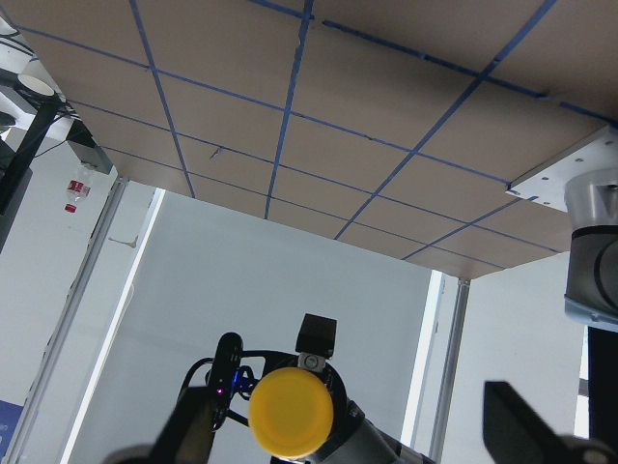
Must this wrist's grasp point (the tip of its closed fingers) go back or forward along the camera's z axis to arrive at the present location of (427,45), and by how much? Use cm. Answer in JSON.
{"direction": "forward", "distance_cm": 40.2}

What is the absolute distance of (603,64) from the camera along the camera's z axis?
0.518 m

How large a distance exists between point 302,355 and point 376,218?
0.878 m

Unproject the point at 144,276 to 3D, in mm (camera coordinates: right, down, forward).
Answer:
(-907, 244, 2444)

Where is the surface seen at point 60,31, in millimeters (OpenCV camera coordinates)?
(-411, -329, 733)

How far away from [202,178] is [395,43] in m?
0.791

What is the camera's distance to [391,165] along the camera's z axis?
0.895 meters

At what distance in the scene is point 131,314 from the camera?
2.401 m

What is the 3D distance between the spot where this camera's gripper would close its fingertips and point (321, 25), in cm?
52.4

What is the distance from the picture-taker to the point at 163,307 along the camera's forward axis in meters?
2.420

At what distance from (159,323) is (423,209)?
1800 mm

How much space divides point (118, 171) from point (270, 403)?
3.976 feet

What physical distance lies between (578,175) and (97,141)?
1.102 m

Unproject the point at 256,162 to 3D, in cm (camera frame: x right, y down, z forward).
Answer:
(-12.9, -16.2, 105.6)

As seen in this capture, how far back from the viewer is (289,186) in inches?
44.87

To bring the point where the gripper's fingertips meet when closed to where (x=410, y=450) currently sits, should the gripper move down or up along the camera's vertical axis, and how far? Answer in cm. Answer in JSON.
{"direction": "down", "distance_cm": 24.2}

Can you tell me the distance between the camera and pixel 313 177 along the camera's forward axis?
105.3cm

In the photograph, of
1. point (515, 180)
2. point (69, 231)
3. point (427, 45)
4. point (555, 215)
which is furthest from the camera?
point (69, 231)

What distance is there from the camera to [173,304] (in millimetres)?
2429

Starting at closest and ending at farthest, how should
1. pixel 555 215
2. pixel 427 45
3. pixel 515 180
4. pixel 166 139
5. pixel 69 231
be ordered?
pixel 427 45 < pixel 515 180 < pixel 555 215 < pixel 166 139 < pixel 69 231

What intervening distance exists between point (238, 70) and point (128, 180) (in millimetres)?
875

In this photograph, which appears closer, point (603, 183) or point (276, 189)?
point (603, 183)

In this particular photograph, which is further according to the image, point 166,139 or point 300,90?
point 166,139

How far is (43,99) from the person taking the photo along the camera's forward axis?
1.160 m

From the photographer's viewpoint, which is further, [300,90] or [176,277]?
[176,277]

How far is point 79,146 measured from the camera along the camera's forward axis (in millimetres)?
1313

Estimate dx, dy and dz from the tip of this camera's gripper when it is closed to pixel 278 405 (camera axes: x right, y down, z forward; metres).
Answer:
(-0.037, 0.077, 0.189)
